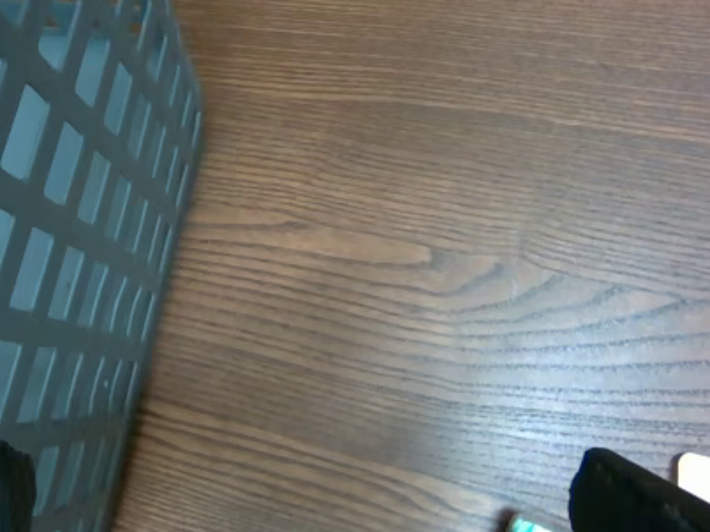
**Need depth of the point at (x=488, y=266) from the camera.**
329 mm

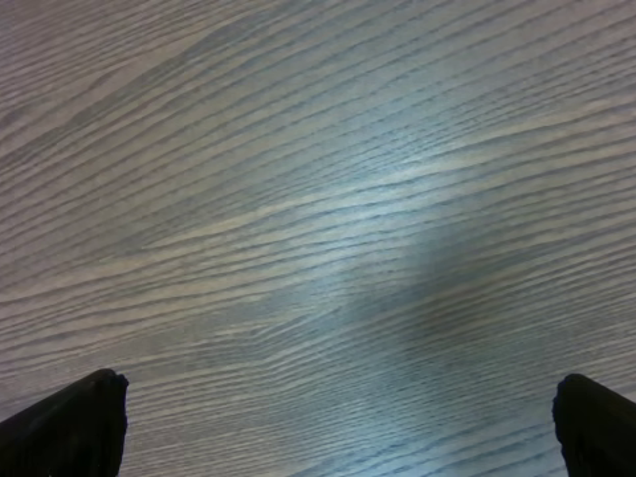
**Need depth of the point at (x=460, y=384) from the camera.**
252 mm

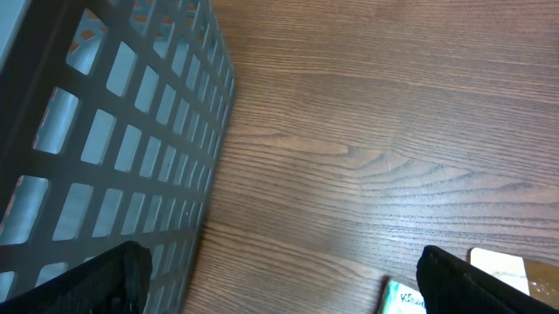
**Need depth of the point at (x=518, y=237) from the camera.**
279 mm

